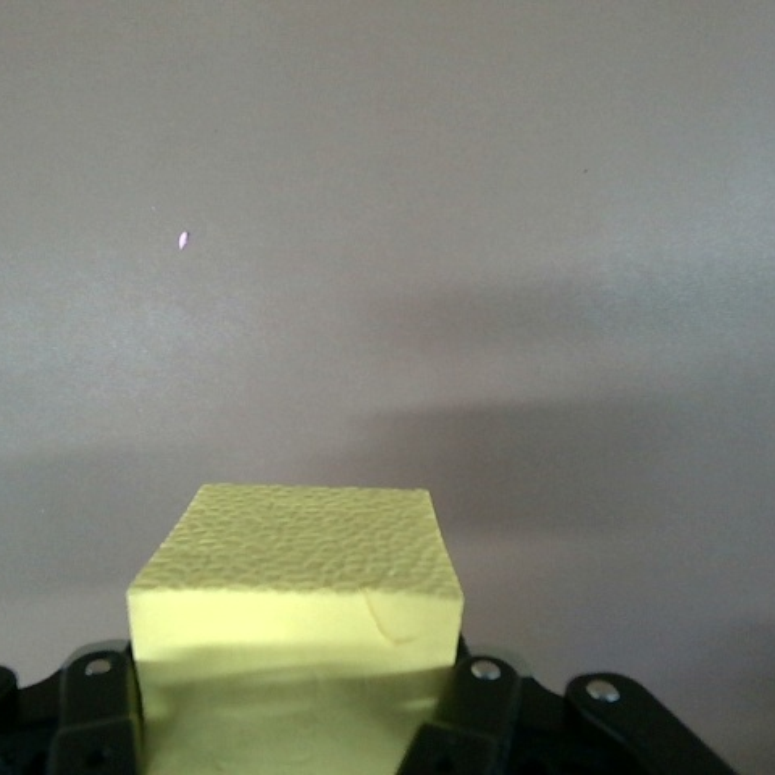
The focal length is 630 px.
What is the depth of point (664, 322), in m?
0.328
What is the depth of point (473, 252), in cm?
32.4
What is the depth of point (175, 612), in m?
0.106
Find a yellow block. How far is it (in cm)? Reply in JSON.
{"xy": [294, 609], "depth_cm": 10.5}
